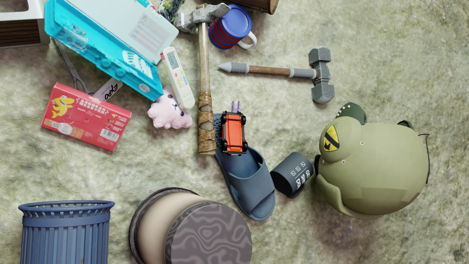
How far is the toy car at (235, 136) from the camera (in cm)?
69.1
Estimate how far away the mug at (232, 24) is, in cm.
76.9
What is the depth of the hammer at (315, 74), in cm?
83.3
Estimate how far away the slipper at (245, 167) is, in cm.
73.3
